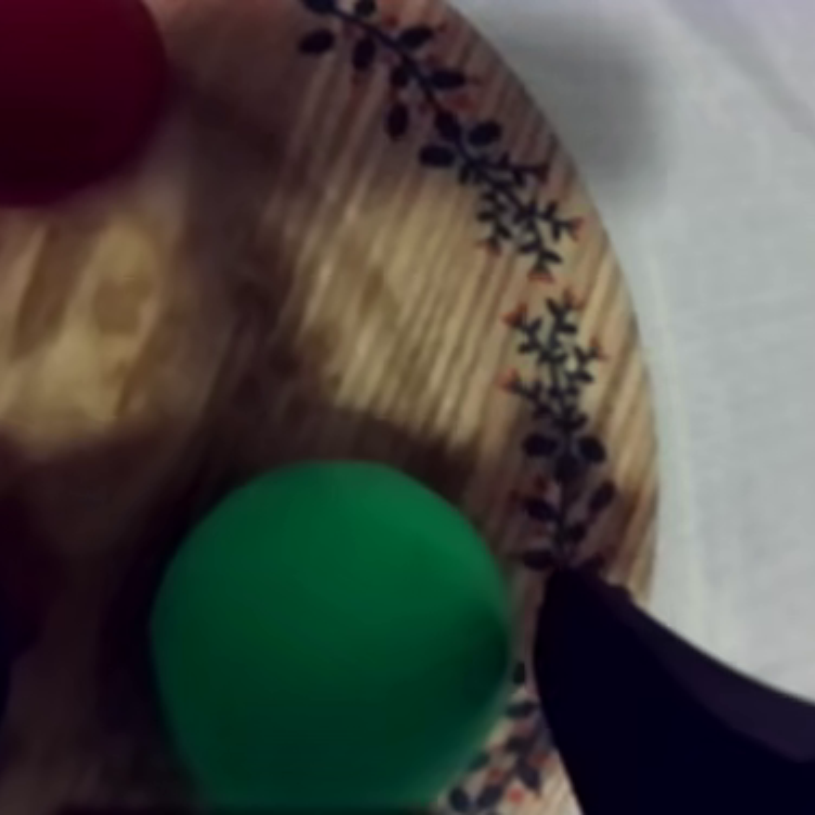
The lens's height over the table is 15.3 cm.
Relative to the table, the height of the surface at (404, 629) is 3.5 cm.
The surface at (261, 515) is 2.7 cm above the table.
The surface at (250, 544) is 2.8 cm above the table.
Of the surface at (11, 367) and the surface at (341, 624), the surface at (11, 367) is lower.
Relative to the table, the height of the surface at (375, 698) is 3.6 cm.
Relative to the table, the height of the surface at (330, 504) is 2.8 cm.
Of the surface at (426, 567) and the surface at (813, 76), the surface at (426, 567) is higher.
